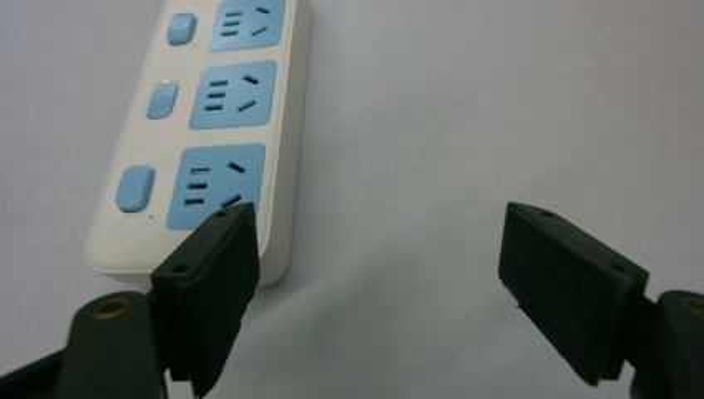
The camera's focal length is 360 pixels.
> What distance separates the strip near (206, 132) from the point at (251, 233)? Use m.
0.071
> At what distance from the camera does the strip near (206, 132) appear? Use m.
0.144
> Please report the distance between the lens and the point at (306, 333). Use m.
0.136
> How far back is the point at (678, 44) relative to the point at (251, 233), as seen by the camera? Use m.
0.077
